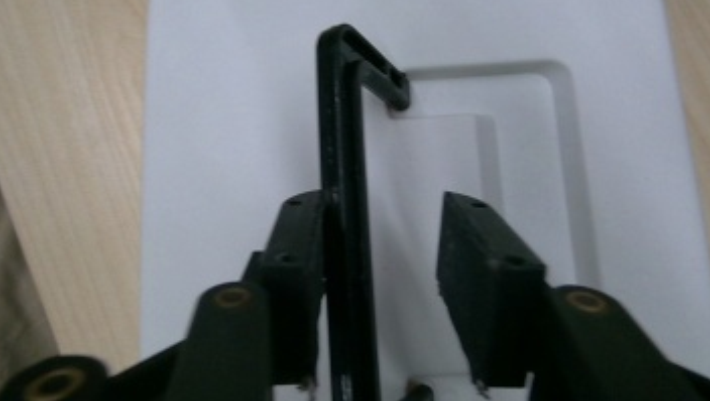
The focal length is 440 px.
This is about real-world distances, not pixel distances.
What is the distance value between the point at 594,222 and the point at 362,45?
0.092 metres

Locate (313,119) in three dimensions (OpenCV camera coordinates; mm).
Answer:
(-13, -26, 141)

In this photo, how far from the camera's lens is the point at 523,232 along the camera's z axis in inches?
5.47

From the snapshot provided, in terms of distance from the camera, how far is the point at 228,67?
14.3 cm

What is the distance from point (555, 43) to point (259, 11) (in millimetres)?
97

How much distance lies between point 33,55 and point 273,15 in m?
0.111

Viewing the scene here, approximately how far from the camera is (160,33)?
0.145 meters

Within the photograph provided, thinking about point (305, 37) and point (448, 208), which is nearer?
point (448, 208)

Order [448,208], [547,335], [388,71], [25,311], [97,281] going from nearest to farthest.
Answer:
[547,335] → [448,208] → [388,71] → [97,281] → [25,311]

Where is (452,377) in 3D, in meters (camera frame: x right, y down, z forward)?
(0.029, 0.053, 0.133)

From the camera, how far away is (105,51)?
0.175 meters

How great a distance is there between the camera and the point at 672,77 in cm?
13.9

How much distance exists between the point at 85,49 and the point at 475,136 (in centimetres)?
15.9

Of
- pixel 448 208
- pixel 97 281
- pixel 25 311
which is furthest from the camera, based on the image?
pixel 25 311

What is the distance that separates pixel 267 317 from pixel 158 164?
97mm

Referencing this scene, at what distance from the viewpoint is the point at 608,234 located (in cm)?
13.6

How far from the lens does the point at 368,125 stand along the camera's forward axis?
0.457ft

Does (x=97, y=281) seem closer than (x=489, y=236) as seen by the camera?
No

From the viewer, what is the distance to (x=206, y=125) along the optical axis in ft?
0.463

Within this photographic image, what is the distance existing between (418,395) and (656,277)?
3.12 inches

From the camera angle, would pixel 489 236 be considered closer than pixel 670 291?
Yes

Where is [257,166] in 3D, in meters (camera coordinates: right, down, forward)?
(-0.031, -0.011, 0.139)

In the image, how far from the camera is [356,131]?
0.083 metres
